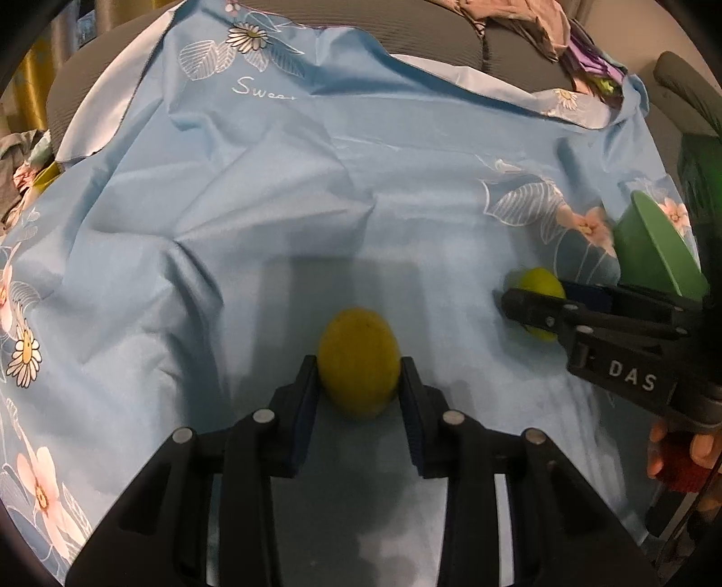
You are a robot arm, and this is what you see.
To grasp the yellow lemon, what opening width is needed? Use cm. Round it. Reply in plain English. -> I'd estimate 3 cm.
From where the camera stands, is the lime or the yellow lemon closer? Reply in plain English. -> The yellow lemon is closest.
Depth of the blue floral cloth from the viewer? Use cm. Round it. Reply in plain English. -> Looks like 13 cm.
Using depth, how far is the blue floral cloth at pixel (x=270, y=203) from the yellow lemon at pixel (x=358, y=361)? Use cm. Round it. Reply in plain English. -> Somewhere around 9 cm.
